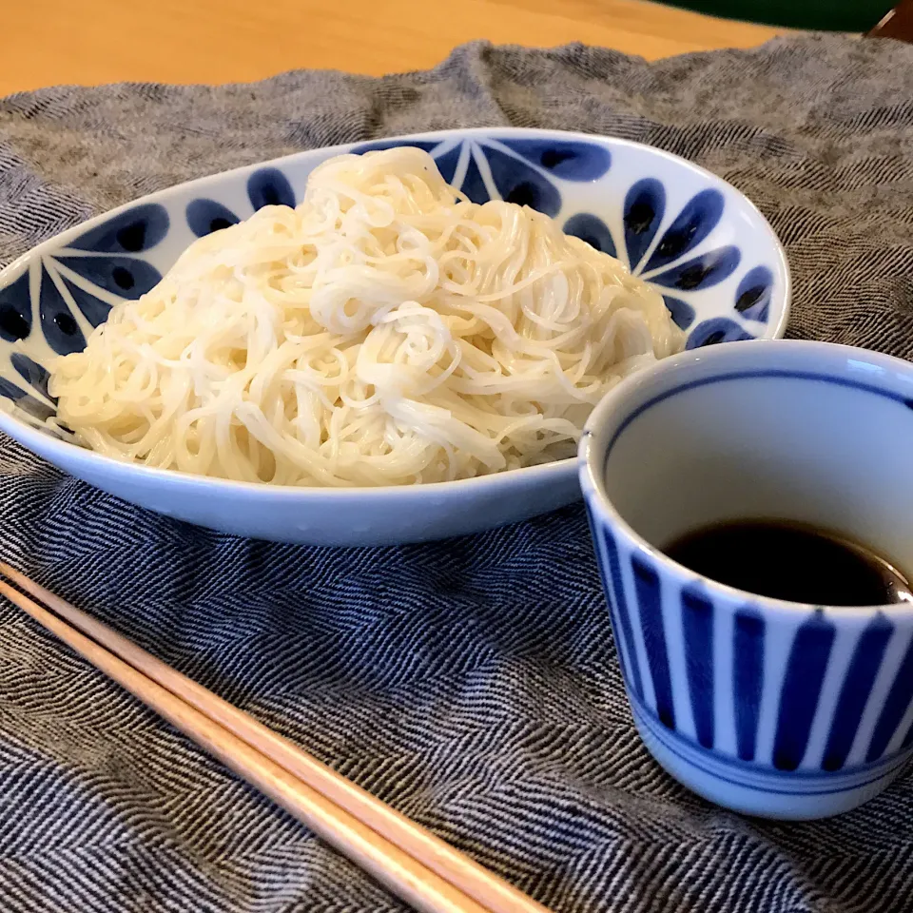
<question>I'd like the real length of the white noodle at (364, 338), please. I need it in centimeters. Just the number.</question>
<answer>16.0</answer>
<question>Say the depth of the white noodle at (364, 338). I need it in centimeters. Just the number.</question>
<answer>37.2</answer>
